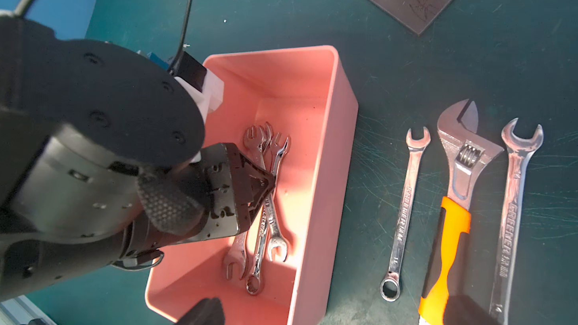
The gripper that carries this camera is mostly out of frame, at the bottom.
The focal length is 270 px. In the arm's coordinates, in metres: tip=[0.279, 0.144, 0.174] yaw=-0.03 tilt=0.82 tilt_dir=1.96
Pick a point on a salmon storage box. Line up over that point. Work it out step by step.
Salmon storage box: pixel (345, 132)
Where the gripper would land: (400, 278)
Offset right in the picture ≈ -0.040 m
Offset up in the picture ≈ 0.126 m
Picture right, in the arm's axes = (cos(yaw), sin(yaw)) = (cos(-0.03), sin(-0.03)) = (1.000, -0.030)
Picture up, in the arm's axes = (-sin(yaw), cos(yaw)) = (0.030, 1.000)
Move = offset right * picture right + offset up * picture up = -0.040 * (1.000, -0.030) + 0.126 * (0.030, 1.000) = (-0.036, 0.127) m
New position = tip + move = (0.279, 0.144) + (-0.036, 0.127) = (0.243, 0.271) m
Distance to move = sqrt((-0.036)^2 + 0.127^2) = 0.132 m
Lined up already (within 0.02 m)? 0.132 >= 0.02, so no
